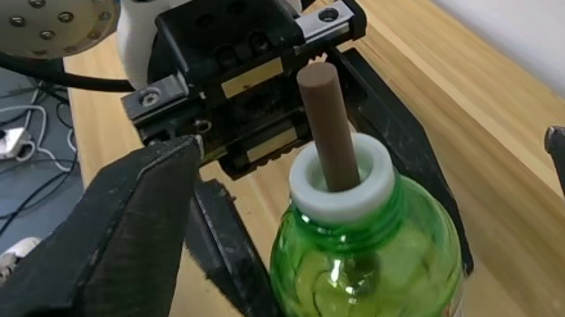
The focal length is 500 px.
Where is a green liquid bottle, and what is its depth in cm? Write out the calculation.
Pixel: (366, 265)
Edges: (271, 262), (460, 262)
Size in pixels = 460 - 271 = 189 px
True size ~ 4.1 cm
Distance from the camera = focal length * true size / size in pixels = 500 * 4.1 / 189 = 10.8 cm
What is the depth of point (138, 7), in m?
0.139
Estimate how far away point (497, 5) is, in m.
0.381
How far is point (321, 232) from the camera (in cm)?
10.1
